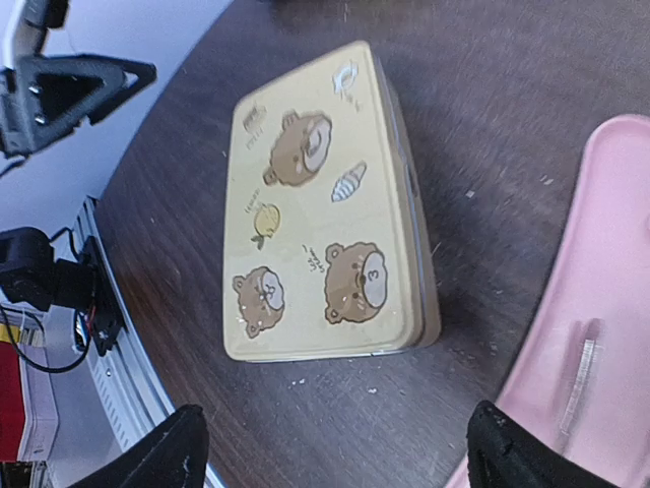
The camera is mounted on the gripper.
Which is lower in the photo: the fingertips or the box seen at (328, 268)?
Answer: In the photo, the fingertips appear lower than the box seen at (328, 268).
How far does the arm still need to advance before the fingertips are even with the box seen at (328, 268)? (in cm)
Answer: 8.6 centimeters more.
